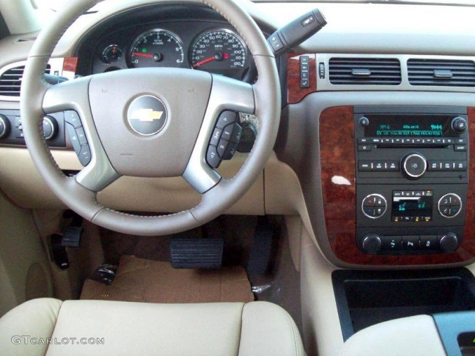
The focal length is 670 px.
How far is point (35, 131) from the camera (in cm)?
102.5
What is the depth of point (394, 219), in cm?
119.5
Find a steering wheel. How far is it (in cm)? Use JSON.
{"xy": [155, 128], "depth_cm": 104.1}
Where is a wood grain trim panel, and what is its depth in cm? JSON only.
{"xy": [346, 188], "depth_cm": 118.9}
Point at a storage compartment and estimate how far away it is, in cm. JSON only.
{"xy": [403, 295], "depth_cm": 127.7}
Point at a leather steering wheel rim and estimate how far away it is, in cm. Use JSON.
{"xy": [70, 90], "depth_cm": 104.9}
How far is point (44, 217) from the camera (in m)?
1.51
